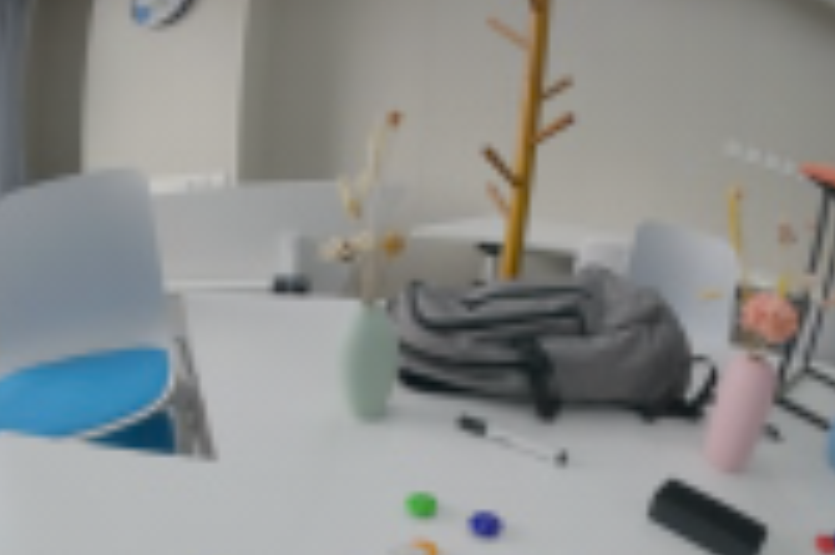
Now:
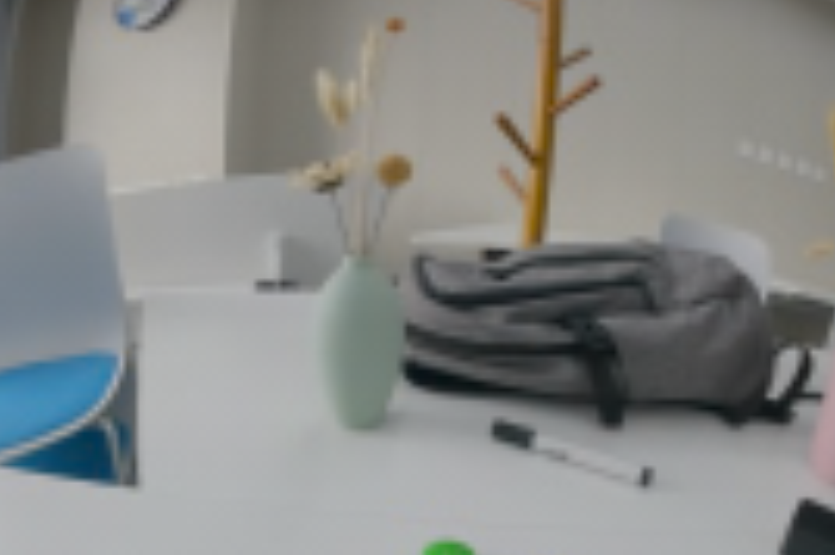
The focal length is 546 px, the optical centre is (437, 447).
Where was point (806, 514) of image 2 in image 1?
[669, 489]
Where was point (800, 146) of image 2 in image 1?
[787, 149]
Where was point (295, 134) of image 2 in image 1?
[305, 128]
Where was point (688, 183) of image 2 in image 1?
[675, 182]
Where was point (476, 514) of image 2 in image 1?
[442, 479]
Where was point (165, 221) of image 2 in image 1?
[191, 223]
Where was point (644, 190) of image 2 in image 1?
[633, 188]
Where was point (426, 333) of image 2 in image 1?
[415, 350]
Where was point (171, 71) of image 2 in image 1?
[187, 70]
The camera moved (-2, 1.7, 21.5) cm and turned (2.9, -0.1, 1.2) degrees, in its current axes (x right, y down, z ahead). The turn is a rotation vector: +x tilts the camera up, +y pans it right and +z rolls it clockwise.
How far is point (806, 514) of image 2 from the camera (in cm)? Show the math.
Same point in image 1: (669, 489)
Lens distortion: too large to triangulate
Estimated depth ≈ 33.0 cm
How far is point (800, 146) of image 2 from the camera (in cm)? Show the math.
Same point in image 1: (787, 149)
Lens distortion: too large to triangulate
Estimated depth ≈ 203.2 cm
